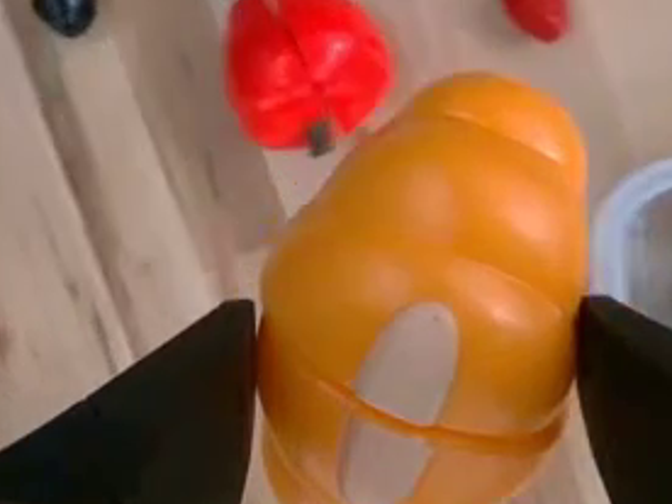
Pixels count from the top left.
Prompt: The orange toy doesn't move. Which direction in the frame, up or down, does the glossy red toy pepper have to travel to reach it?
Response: down

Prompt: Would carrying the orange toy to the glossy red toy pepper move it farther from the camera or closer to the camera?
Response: farther

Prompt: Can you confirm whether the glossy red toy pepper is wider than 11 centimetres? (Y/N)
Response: N

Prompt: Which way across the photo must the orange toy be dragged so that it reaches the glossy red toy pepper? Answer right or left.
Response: left

